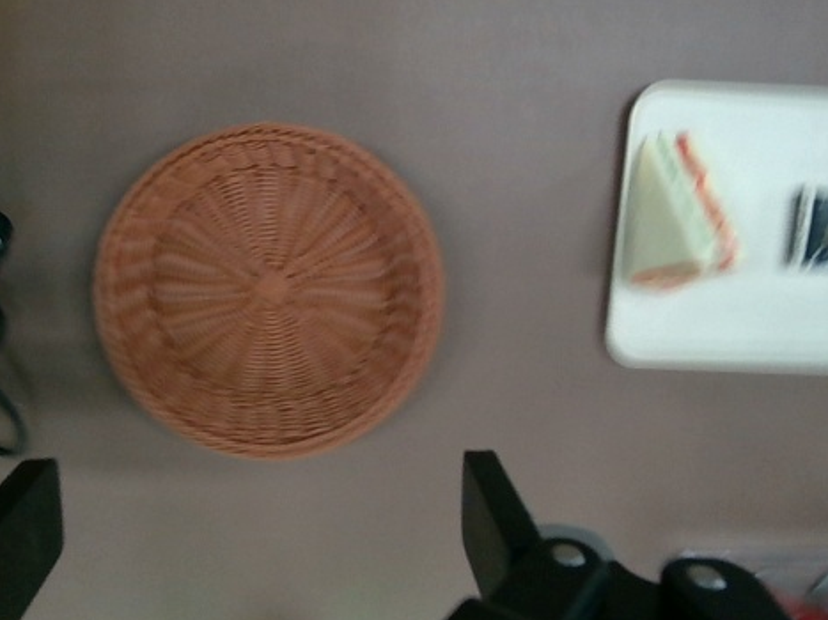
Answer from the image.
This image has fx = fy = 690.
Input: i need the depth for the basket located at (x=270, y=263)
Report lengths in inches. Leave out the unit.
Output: 25
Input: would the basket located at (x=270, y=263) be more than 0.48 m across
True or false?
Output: false
